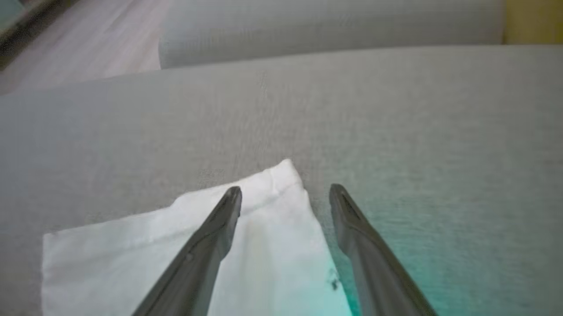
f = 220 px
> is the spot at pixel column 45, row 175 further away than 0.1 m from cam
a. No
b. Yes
b.
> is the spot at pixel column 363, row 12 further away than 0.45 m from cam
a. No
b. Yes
a.
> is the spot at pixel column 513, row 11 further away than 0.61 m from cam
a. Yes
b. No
b.
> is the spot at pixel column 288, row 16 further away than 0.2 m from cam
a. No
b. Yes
b.
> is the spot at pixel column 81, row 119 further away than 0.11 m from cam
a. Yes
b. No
a.
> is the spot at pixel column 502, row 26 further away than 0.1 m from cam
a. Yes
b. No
a.
